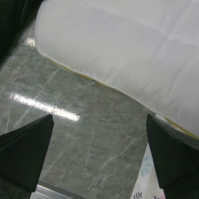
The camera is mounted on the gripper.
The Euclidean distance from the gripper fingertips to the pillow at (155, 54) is 13 cm.
